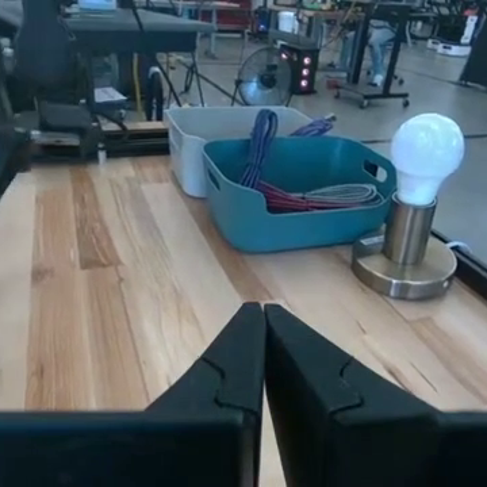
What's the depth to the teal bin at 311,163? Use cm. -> Approximately 55.5 centimeters
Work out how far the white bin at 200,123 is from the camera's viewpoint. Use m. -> Approximately 0.634 meters
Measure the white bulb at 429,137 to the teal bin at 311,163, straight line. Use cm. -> Approximately 20.9 centimeters
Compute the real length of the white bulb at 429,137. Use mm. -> Approximately 76 millimeters
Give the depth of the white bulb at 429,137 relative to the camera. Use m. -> Approximately 0.354 meters
